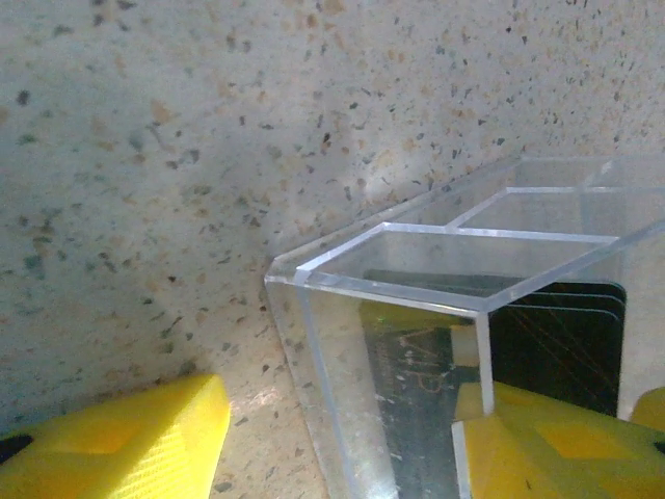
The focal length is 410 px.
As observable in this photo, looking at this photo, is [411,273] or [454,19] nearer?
[411,273]

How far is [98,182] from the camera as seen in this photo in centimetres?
7.1

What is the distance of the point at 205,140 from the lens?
8.0 cm

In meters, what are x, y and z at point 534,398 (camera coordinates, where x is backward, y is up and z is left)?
(-0.076, -0.028, -0.038)

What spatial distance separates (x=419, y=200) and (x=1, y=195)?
0.093m

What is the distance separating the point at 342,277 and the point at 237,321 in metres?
0.026

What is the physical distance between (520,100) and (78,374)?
5.53 inches

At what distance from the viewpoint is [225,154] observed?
0.082 m

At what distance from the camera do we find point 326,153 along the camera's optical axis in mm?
95

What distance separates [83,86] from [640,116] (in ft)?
0.688

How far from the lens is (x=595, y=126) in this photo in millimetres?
158

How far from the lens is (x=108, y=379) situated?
0.080 metres

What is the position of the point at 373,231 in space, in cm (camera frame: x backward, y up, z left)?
(-10.6, 0.5, -1.1)

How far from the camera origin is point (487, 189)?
0.402 ft

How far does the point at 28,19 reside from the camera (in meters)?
0.062

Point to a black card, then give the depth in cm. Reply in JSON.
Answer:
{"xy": [561, 333], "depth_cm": 10.3}

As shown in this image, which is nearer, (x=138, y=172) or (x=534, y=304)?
(x=138, y=172)
